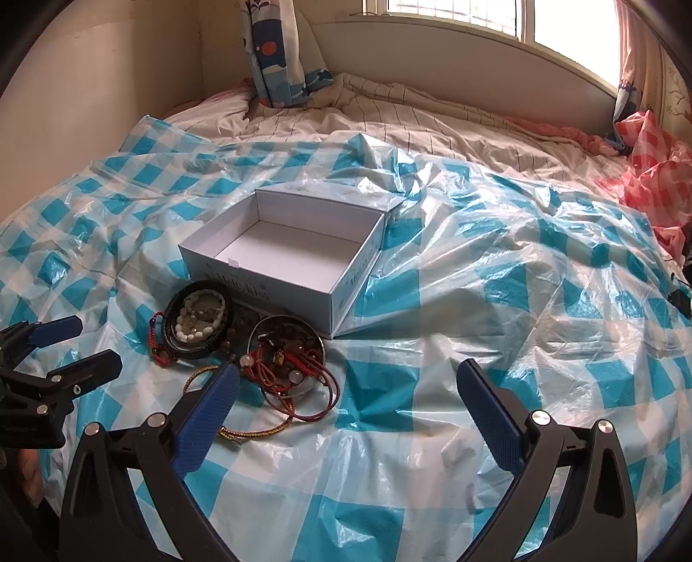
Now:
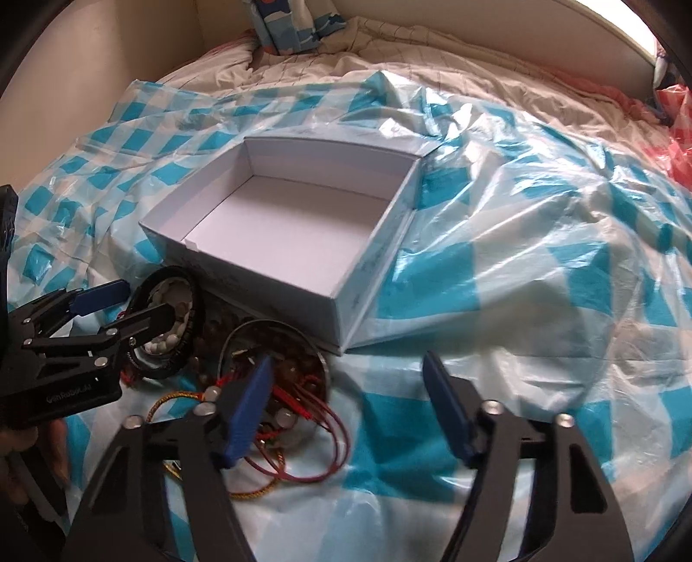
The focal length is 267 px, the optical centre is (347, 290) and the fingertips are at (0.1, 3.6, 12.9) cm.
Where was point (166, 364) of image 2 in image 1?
[204, 346]
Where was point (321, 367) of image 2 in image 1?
[320, 344]
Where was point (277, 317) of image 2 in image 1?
[288, 314]
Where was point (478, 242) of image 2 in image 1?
[423, 269]
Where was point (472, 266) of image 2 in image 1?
[418, 283]
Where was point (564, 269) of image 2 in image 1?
[483, 281]
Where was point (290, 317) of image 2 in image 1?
[297, 313]
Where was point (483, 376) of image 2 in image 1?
[425, 350]
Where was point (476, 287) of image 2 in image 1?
[420, 295]
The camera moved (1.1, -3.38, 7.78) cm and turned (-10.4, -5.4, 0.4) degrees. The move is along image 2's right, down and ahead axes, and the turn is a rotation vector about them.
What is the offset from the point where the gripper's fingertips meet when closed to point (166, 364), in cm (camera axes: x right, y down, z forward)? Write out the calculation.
In image 1: (204, 346)
Lens distortion: too large to triangulate
Depth ≈ 13.3 cm
Right of the camera ≈ -11.3 cm
Down from the camera ≈ 4.6 cm
From the fingertips = (right, down, depth) - fingertips = (-11.3, 4.6, 13.3) - (0.1, 3.6, 12.9) = (-11.4, 1.0, 0.4) cm
Is that point where the fingertips would close? no
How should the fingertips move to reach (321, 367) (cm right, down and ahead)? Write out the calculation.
In image 1: (320, 344)
Lens distortion: small
With the camera's turn undone = (320, 344) rotated by (10.4, 5.4, -0.4) degrees = (346, 295)
Disparity in y = 295 - 367 = -72 px
Pixels from centre = 295 - 290 = 5 px
Depth = (focal length * move down - pixels from centre * move ahead) / disparity = (267 * (-3.38) - 5 * 7.78) / (-72) = (-902.46 - 38.9) / (-72) = -941.36 / (-72) = 13.1 cm
Right of the camera = (x - centre x) * depth / focal length = (321 - 347) * 13.1 / 267 = -1.3 cm
Down from the camera = (y - centre y) * depth / focal length = (367 - 290) * 13.1 / 267 = 3.8 cm
From the fingertips = (right, down, depth) - fingertips = (-1.3, 3.8, 13.1) - (0.1, 3.6, 12.9) = (-1.4, 0.2, 0.2) cm
Is that point where the fingertips would close? yes
